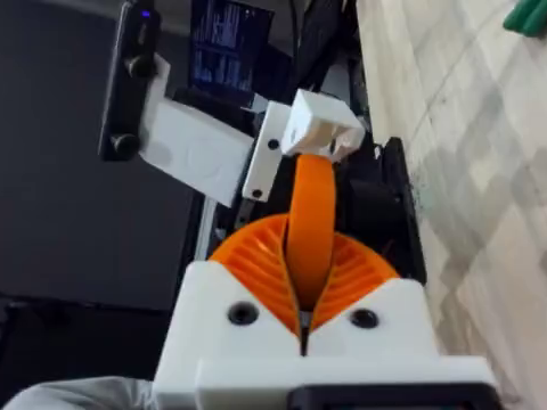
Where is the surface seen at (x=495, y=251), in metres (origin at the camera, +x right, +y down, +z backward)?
(0.169, 0.035, -0.312)

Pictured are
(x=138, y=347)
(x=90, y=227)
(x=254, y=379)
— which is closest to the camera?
(x=254, y=379)

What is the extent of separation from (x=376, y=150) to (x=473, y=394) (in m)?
0.498

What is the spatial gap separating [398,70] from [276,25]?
6.599 feet

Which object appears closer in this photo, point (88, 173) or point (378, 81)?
point (378, 81)

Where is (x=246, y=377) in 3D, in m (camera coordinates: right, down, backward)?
(-0.007, 0.046, -0.113)

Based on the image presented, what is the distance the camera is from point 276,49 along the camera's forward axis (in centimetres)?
217.8

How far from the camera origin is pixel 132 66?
1.039 feet

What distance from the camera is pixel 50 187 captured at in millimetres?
2361

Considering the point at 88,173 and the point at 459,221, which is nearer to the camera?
the point at 459,221

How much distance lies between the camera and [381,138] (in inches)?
22.89

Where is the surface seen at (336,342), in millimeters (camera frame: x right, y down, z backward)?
(20, 43, -132)

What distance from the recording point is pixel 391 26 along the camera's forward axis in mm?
625

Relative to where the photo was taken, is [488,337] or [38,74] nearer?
[488,337]

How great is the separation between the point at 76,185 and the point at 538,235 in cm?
248.7

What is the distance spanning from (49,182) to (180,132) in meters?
2.356

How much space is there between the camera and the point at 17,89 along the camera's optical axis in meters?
2.530

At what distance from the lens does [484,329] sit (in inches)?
12.17

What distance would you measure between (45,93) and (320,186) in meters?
2.836

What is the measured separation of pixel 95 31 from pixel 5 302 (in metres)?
1.790

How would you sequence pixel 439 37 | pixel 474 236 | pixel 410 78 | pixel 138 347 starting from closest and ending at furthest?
pixel 474 236 < pixel 439 37 < pixel 410 78 < pixel 138 347

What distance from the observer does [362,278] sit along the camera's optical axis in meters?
0.162

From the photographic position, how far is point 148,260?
2.334m
